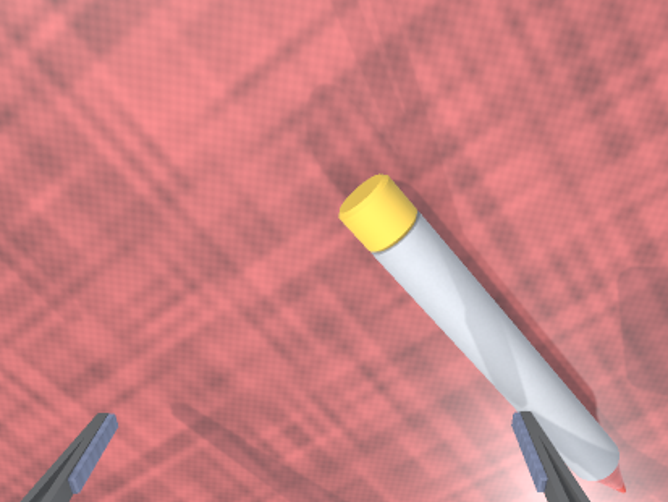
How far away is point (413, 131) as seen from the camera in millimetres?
102

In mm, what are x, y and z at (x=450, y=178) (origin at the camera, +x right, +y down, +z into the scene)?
(25, -16, 105)

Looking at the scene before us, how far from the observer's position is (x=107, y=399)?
0.134 meters

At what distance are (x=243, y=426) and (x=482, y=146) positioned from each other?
97 millimetres

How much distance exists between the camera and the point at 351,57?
0.096 metres

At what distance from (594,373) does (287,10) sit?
114 mm

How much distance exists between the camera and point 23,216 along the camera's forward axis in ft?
0.370

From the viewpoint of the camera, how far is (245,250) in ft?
0.375

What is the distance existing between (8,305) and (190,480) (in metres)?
0.069

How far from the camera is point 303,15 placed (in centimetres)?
9.3

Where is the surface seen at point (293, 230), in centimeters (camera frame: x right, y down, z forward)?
(-0.9, -0.5, 11.2)

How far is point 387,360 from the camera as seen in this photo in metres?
0.126

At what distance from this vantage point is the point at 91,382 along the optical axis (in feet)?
0.433
